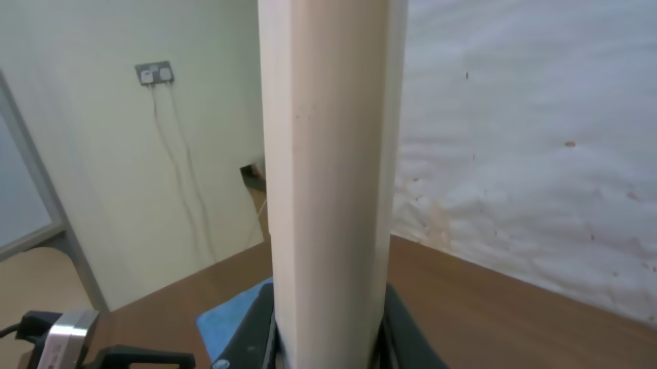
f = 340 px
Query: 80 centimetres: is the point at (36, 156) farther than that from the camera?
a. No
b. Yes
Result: b
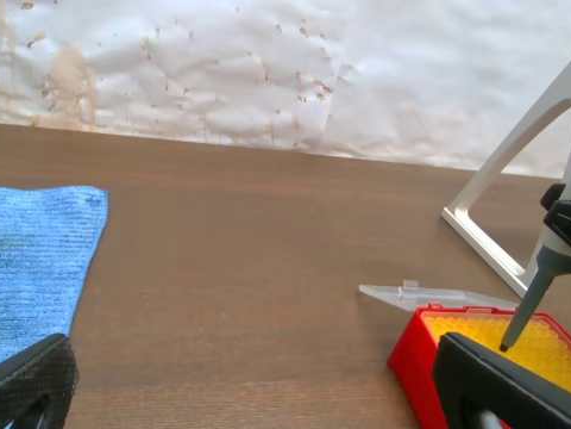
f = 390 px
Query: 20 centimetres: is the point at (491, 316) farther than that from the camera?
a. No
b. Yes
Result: b
